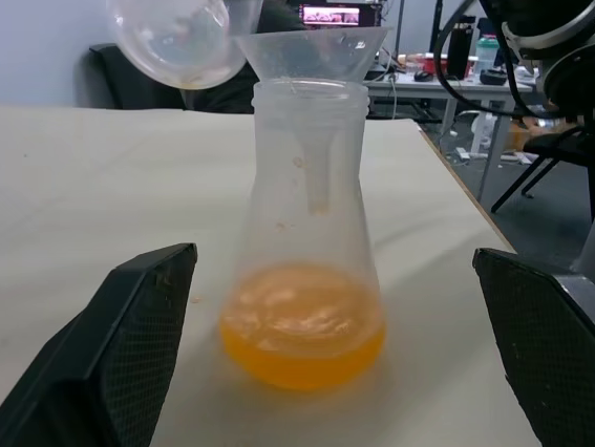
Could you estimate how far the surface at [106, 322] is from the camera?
Approx. 62mm.
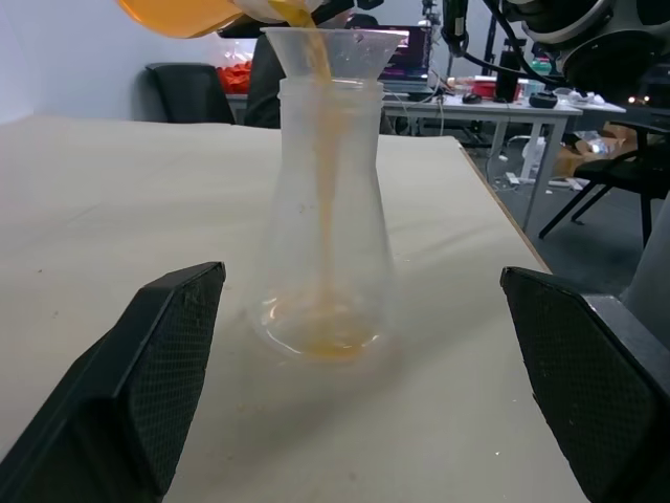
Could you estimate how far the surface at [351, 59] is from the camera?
Approx. 152mm.
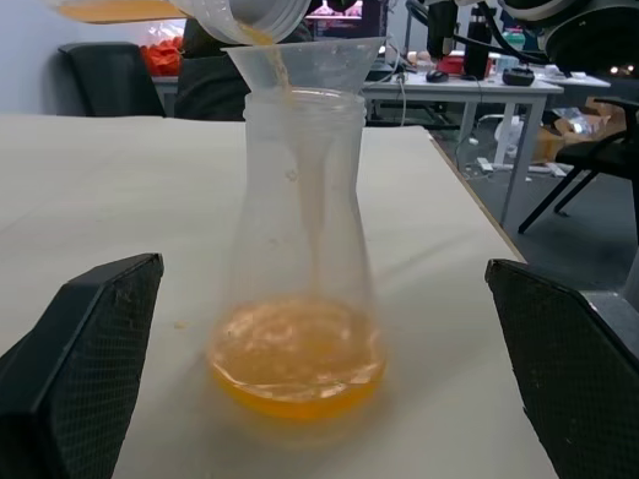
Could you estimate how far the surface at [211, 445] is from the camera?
Approx. 193mm.
